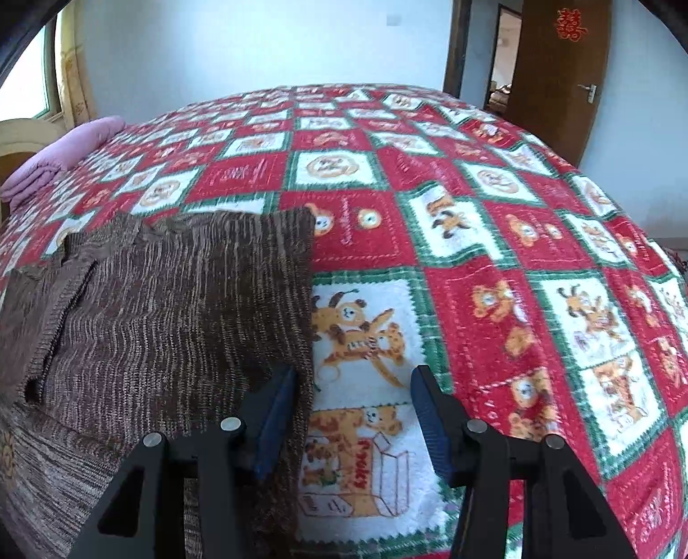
The z-distance from the camera to point (586, 320) is 13.5 centimeters.
The real-world distance between point (220, 338) and point (490, 151) is approximately 42.5 centimeters.
Comparing point (220, 338) with point (501, 168), the nearer to the camera is point (220, 338).
The vector from point (233, 452) to point (586, 320) has a length of 21.4 centimeters.
Relative to the camera, point (298, 140) sits at a depth of 32.1 centimeters.
The picture puts point (336, 405) at a depth of 10.9 centimeters.
